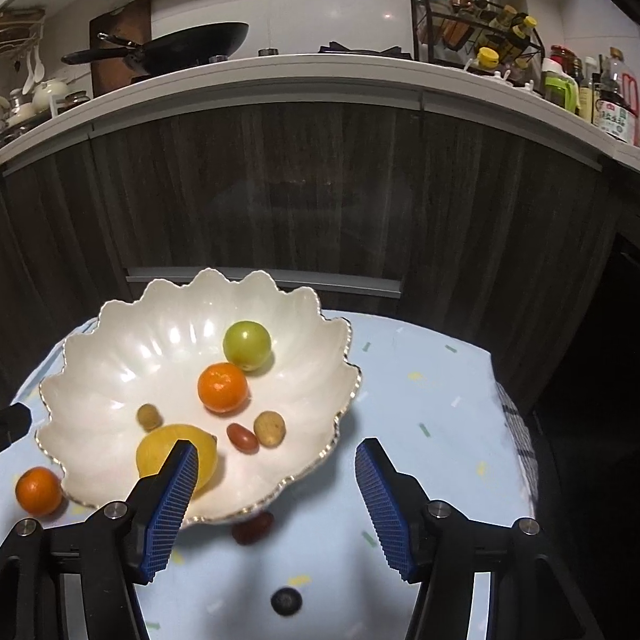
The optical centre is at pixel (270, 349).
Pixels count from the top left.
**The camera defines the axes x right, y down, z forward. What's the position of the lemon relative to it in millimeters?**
(-86, 64, 210)

